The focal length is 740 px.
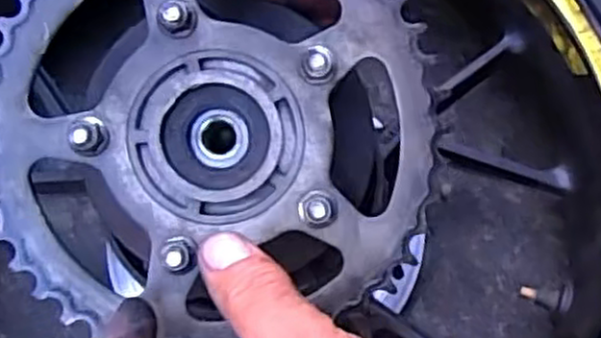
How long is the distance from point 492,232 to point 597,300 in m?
0.134

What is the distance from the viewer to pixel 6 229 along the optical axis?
1.100ft

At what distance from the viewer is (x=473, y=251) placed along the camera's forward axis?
0.517 m

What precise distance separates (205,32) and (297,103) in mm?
51

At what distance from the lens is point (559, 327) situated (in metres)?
0.417

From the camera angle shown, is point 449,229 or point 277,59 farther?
point 449,229

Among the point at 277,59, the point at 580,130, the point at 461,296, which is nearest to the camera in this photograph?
the point at 277,59

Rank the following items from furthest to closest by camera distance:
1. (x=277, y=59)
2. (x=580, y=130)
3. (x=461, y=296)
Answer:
1. (x=461, y=296)
2. (x=580, y=130)
3. (x=277, y=59)

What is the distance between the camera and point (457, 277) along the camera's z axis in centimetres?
51.2

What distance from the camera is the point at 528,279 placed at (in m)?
0.510

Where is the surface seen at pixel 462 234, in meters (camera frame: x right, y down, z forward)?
(0.116, 0.047, 0.521)

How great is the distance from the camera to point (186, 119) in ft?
1.111

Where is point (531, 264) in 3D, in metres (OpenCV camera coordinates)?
(0.165, 0.069, 0.513)

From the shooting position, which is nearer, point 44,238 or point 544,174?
point 44,238

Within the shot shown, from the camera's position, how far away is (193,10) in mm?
333

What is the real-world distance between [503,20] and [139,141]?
265 mm

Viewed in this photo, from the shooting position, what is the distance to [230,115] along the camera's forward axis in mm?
341

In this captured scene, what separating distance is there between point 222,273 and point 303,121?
0.095 m

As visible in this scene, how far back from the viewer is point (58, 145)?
33.6cm

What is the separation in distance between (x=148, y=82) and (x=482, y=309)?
29.1cm

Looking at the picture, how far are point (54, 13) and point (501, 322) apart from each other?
343 mm

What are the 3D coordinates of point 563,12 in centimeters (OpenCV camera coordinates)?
(16.1, -9.6, 43.8)
